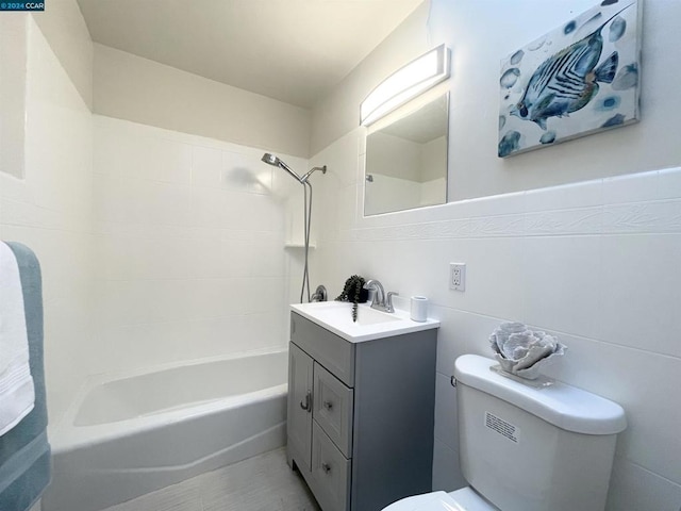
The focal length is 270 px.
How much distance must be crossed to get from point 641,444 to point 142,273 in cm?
235

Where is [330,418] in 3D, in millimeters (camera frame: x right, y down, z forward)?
(-40, 651, 1069)

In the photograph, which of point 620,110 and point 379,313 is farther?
point 379,313

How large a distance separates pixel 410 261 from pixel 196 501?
1472mm

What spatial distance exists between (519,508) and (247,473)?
49.5 inches

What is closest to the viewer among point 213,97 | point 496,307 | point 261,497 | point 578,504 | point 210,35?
point 578,504

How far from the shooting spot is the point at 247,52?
1.64 meters

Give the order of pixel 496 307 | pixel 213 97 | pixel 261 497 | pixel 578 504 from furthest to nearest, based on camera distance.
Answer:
1. pixel 213 97
2. pixel 261 497
3. pixel 496 307
4. pixel 578 504

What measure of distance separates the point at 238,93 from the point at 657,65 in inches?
86.2

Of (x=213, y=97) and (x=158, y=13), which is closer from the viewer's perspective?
(x=158, y=13)

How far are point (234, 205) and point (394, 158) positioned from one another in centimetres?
125

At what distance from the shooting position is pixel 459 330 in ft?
3.48

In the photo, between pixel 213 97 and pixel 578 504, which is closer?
pixel 578 504

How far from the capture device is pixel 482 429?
0.78m

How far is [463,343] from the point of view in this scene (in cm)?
104

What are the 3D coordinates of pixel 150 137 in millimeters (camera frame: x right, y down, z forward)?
(-1239, -767, 1751)

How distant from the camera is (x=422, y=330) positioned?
1099mm

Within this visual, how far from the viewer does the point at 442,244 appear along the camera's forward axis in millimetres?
1144

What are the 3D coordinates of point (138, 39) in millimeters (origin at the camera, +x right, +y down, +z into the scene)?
(-1175, -1256, 1564)

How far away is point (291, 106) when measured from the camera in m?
2.22

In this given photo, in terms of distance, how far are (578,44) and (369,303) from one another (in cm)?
126

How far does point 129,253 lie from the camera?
1.73 m

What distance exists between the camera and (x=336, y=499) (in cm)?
101
